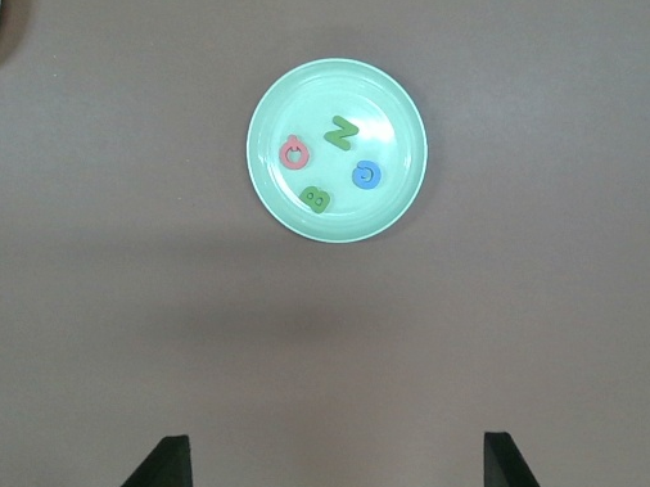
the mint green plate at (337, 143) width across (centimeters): 19.8
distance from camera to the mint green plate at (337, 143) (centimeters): 56.3
